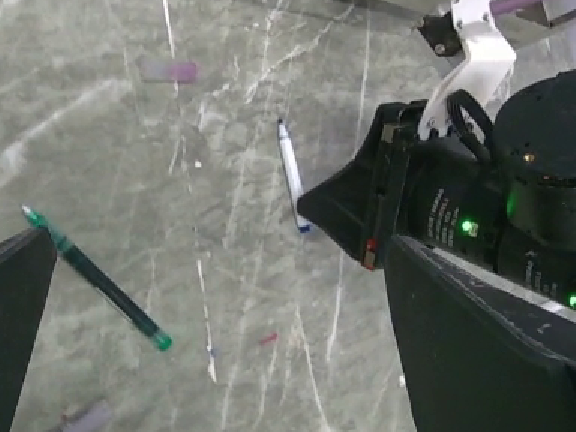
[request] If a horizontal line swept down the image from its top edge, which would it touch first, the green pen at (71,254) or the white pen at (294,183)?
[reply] the white pen
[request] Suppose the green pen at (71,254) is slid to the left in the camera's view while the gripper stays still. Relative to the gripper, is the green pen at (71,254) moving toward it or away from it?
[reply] away from it
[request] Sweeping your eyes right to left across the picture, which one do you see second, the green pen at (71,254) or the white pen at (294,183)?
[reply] the green pen
